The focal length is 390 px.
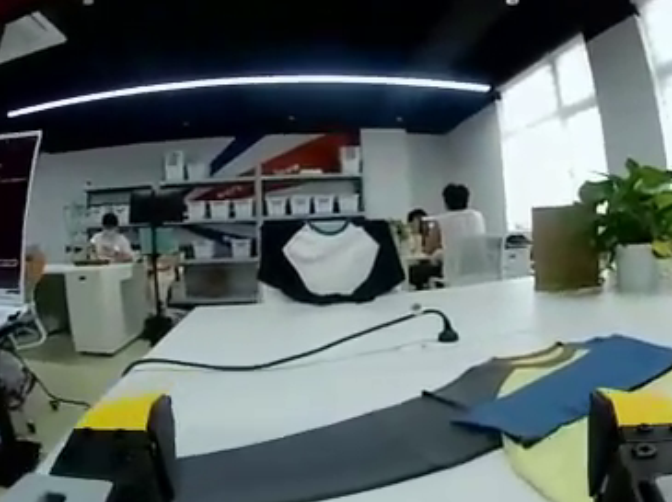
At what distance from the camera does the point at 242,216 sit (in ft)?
17.003

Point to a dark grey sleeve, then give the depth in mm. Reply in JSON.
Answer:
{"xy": [336, 456], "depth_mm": 309}

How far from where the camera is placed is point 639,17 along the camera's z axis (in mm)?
1854

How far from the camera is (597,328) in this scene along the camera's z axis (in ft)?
1.882

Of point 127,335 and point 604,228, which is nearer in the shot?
point 604,228

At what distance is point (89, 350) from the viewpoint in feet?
9.288

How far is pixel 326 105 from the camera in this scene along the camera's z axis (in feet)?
16.018

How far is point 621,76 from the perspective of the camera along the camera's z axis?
7.183ft

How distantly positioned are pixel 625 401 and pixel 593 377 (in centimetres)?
38.4

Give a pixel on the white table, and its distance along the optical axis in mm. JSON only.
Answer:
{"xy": [336, 394], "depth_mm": 458}

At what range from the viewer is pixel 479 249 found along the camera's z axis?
2807 mm

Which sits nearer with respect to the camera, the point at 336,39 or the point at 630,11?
the point at 630,11

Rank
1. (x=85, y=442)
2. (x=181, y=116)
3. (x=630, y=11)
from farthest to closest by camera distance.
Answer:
(x=181, y=116) > (x=630, y=11) > (x=85, y=442)

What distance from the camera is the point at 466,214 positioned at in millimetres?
2882

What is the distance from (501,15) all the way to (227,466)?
3.378 m

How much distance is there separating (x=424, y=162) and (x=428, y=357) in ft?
17.298

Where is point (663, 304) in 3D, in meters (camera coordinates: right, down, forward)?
(0.705, 0.133, 0.616)

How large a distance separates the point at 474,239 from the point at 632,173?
2010 mm

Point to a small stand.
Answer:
(440, 330)

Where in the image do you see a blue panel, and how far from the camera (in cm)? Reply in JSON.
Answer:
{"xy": [575, 387], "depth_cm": 35.9}

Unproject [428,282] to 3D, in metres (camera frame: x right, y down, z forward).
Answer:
(0.765, 0.266, 3.171)
